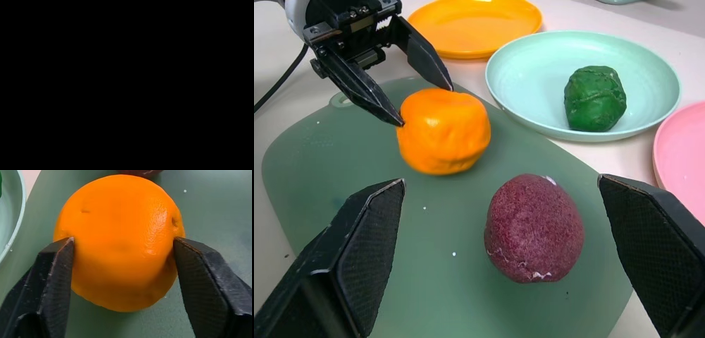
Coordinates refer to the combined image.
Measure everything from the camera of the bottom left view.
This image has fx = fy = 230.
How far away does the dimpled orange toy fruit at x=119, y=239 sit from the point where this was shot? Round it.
Maybe 10 cm.
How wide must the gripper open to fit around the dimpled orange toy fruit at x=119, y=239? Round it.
I'd estimate 6 cm.
